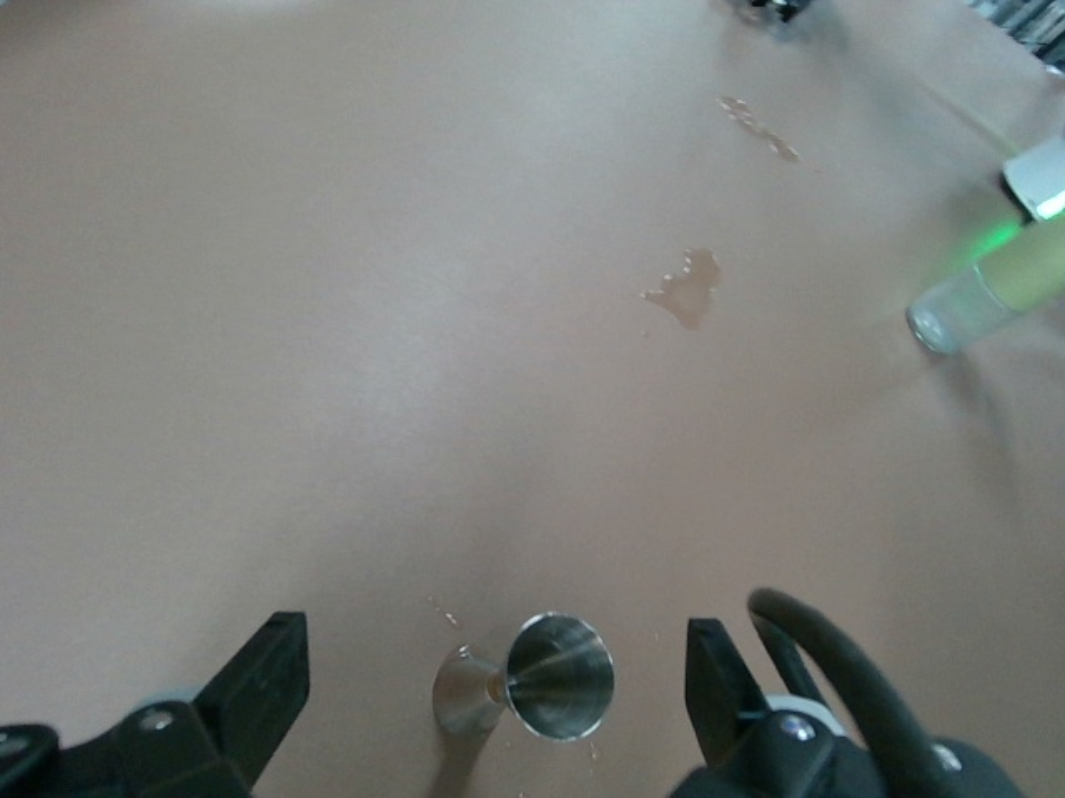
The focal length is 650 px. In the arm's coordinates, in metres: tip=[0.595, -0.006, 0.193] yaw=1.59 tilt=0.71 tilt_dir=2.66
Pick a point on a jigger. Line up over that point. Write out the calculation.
Jigger: at (553, 680)
Where the gripper would land: (369, 715)
Offset right in the image ≈ 0.059 m
Offset up in the image ≈ 0.007 m
Image right, in the arm's axes = (cos(yaw), sin(yaw)) = (cos(1.59), sin(1.59)) = (-0.019, 1.000)
Image up, in the arm's axes = (-sin(yaw), cos(yaw)) = (-1.000, -0.019)
Move = offset right × image right + offset up × image up = 0.059 × (-0.019, 1.000) + 0.007 × (-1.000, -0.019) = (-0.008, 0.059) m
Goal = tip + move = (0.595, -0.006) + (-0.008, 0.059) = (0.587, 0.053) m
Length of the move = √((-0.008)² + 0.059²) = 0.060 m
Lined up before moving (within 0.02 m)? 0.060 ≥ 0.02, so no
